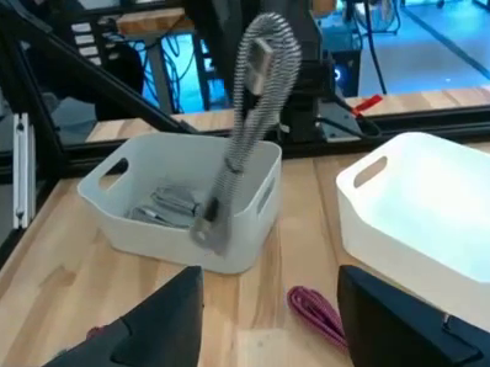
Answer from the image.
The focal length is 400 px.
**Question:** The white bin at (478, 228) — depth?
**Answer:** 40.8 centimeters or so.

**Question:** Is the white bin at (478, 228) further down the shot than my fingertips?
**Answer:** No.

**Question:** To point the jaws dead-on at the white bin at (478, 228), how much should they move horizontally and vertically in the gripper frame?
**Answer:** Go 23.2 centimeters right and 9.7 centimeters down.

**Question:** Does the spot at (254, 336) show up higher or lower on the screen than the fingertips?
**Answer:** In the picture, the spot at (254, 336) appears lower than the fingertips.

